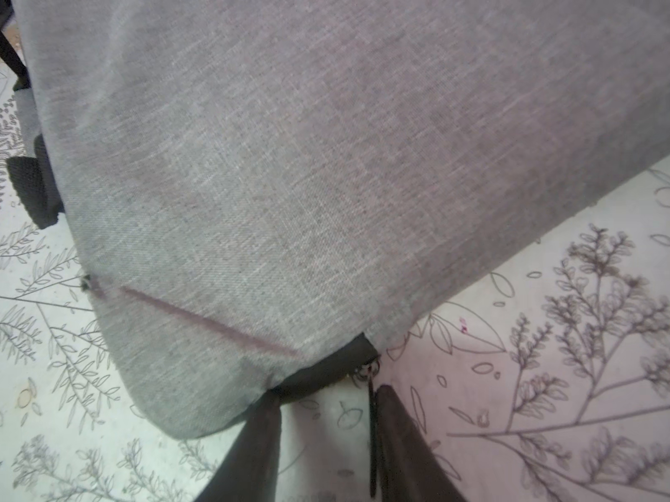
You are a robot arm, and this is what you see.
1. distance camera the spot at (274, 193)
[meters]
roughly 0.094 meters
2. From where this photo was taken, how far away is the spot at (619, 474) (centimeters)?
roughly 8.5 centimeters
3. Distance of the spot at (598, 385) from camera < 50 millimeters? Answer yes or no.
no
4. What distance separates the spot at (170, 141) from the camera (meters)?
roughly 0.108 meters
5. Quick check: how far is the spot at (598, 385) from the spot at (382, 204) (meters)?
roughly 0.087 meters
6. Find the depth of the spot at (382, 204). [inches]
roughly 3.5 inches
